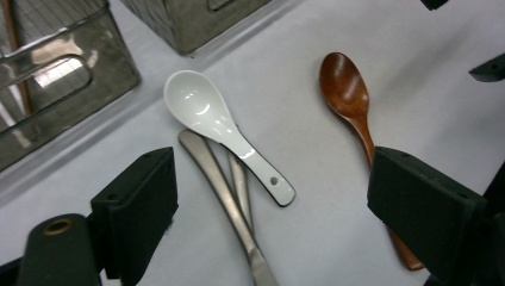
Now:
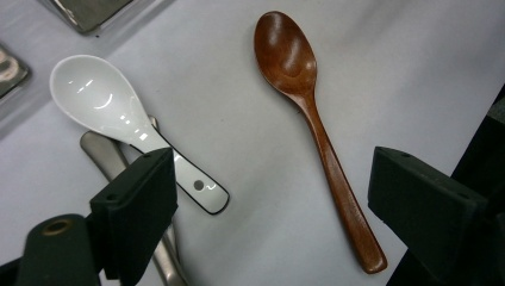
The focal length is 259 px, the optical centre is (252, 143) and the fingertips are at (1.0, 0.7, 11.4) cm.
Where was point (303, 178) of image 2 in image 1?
[355, 186]
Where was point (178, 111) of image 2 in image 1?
[255, 122]
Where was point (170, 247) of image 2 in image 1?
[250, 228]
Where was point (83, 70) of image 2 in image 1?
[190, 83]
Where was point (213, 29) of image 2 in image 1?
[284, 61]
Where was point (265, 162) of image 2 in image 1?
[324, 170]
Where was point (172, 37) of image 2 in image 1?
[251, 64]
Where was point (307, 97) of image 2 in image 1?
[361, 121]
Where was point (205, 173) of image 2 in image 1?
[279, 172]
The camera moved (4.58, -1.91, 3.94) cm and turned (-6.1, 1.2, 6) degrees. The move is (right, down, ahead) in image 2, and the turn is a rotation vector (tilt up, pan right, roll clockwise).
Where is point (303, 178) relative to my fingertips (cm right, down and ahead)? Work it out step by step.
In image 1: (355, 186)
Lens distortion: small
With the camera's turn undone = (355, 186) rotated by (6.1, -1.2, -6) degrees = (350, 147)
Shift in x = 350 − 303 = 47 px
Pixels from centre = 350 − 252 = 98 px
Depth = (focal length × move right − pixels from centre × move ahead) ÷ shift = (259 × 4.58 − 98 × 3.94) ÷ 47 = (1186.22 − 386.12) ÷ 47 = 800.1 ÷ 47 = 17.0 cm
Right of the camera = (x − centre x) × depth ÷ focal length = (303 − 252) × 17.0 ÷ 259 = 3.3 cm
Down from the camera = (y − centre y) × depth ÷ focal length = (178 − 143) × 17.0 ÷ 259 = 2.3 cm
Offset = (right, down, depth) − fingertips = (3.3, 2.3, 17.0) − (1.0, 0.7, 11.4) = (2.3, 1.6, 5.6) cm
Would the fingertips close on that exact spot? no
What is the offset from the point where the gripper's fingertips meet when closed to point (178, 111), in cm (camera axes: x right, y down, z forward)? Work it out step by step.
In image 1: (255, 122)
Lens distortion: small
With the camera's turn undone = (255, 122) rotated by (6.1, -1.2, -6) degrees = (246, 94)
Shift in x = 246 − 178 = 68 px
Pixels from centre = 246 − 252 = -6 px
Depth = (focal length × move right − pixels from centre × move ahead) ÷ shift = (259 × 4.58 − (-6) × 3.94) ÷ 68 = (1186.22 − (-23.64)) ÷ 68 = 1209.86 ÷ 68 = 17.8 cm
Right of the camera = (x − centre x) × depth ÷ focal length = (178 − 252) × 17.8 ÷ 259 = -5.1 cm
Down from the camera = (y − centre y) × depth ÷ focal length = (111 − 143) × 17.8 ÷ 259 = -2.2 cm
Offset = (right, down, depth) − fingertips = (-5.1, -2.2, 17.8) − (1.0, 0.7, 11.4) = (-6.1, -2.9, 6.4) cm
Would the fingertips close on that exact spot? no
